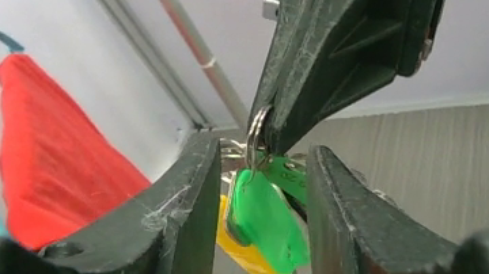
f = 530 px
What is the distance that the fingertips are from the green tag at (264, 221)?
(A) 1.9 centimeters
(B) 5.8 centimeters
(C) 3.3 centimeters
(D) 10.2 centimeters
C
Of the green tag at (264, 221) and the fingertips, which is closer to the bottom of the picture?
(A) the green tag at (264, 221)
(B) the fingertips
A
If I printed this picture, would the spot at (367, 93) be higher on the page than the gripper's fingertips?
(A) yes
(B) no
A
